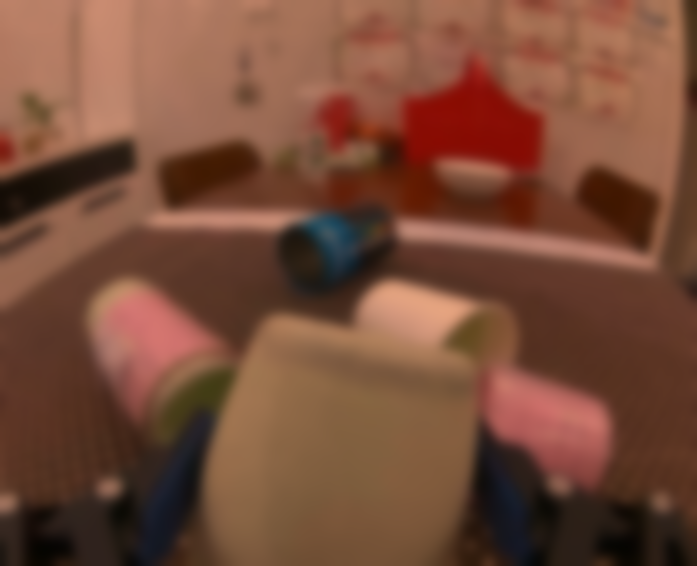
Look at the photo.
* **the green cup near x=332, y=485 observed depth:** 80 mm.
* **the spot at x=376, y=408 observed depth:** 91 mm.
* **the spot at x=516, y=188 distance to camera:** 850 mm.
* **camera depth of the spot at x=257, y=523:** 75 mm.
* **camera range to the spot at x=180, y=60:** 1222 mm.
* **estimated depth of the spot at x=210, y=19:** 1137 mm.
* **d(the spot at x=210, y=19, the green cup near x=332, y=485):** 1570 mm.
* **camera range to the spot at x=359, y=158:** 1038 mm.
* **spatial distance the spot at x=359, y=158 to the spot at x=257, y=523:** 1045 mm.
